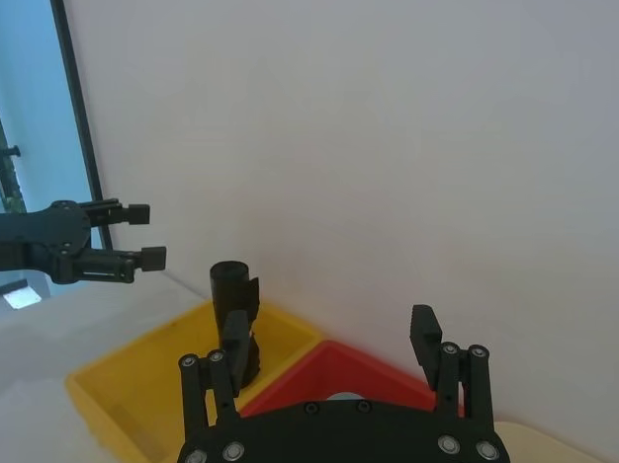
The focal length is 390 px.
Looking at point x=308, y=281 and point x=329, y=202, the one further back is point x=308, y=281.
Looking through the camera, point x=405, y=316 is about forty-four centimetres away.
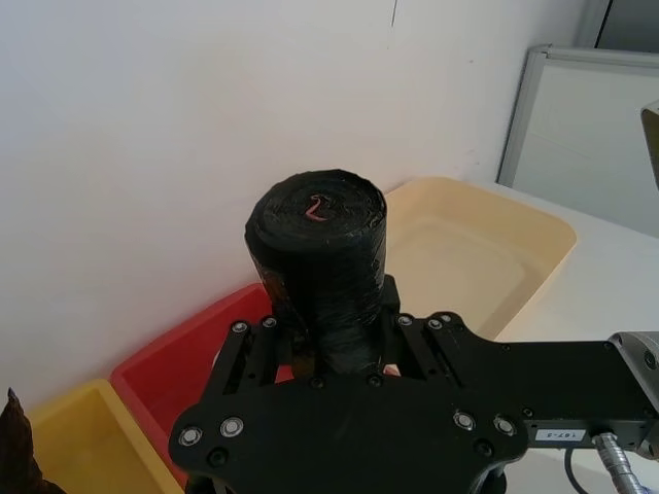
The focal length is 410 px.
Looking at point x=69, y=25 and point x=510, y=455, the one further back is point x=69, y=25.
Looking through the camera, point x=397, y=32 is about fifty-three centimetres away.
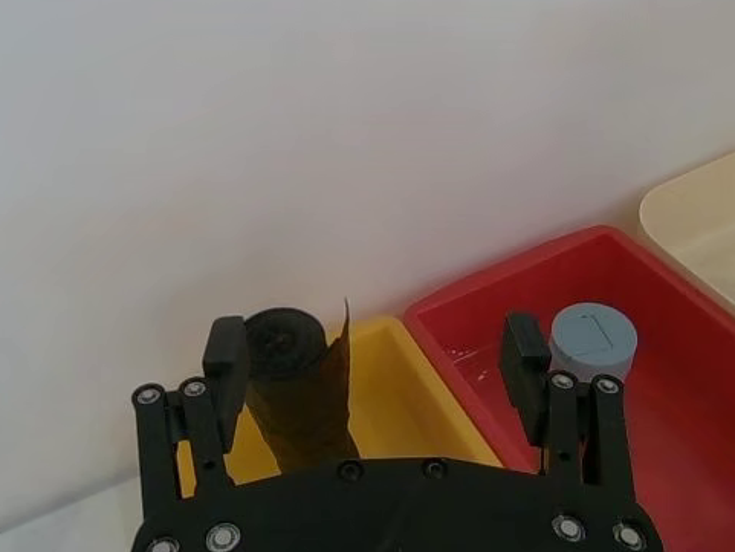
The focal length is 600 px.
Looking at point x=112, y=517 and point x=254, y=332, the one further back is point x=112, y=517.
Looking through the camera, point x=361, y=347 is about forty-one centimetres away.
